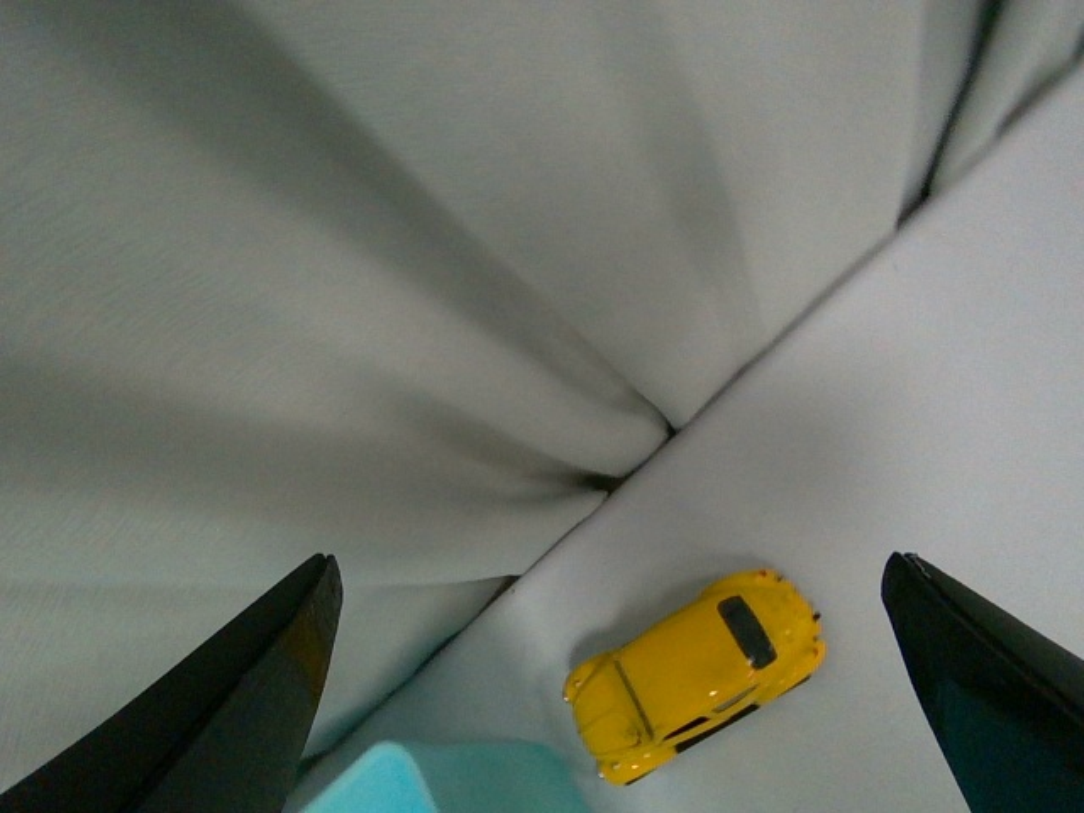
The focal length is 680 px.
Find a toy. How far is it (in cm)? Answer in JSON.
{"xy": [698, 673], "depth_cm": 23.8}
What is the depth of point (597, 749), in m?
0.263
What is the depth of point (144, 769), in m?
0.061
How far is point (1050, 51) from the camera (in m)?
0.253
